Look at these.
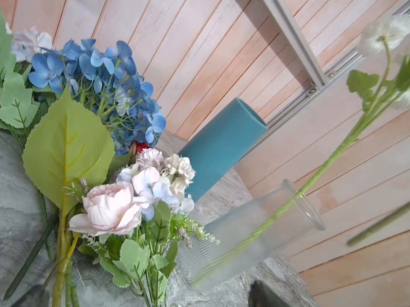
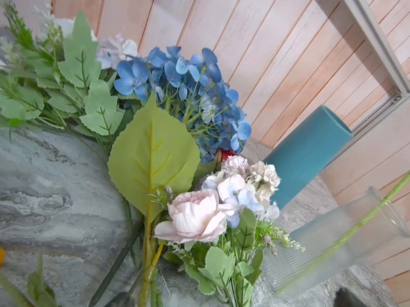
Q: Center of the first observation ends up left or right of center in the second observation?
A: right
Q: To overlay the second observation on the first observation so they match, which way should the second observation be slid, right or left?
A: left
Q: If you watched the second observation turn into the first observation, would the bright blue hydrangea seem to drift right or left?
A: left
